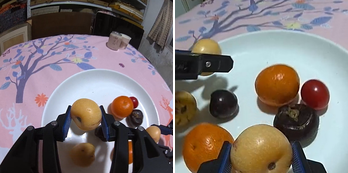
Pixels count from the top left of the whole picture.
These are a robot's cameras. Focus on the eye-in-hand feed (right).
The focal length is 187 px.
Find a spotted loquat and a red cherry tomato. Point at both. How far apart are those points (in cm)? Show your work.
Spotted loquat: pixel (179, 108), depth ≈ 18.7 cm
Red cherry tomato: pixel (315, 94), depth ≈ 17.2 cm
Difference across the image ≈ 14.0 cm
Depth difference = 18.7 − 17.2 = 1.5 cm
Straight-line distance = √(difference across the image² + depth difference²) = √(14.0² + 1.5²) = 14.1 cm
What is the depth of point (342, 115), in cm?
17.4
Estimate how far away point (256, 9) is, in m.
0.446
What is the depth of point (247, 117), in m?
0.201
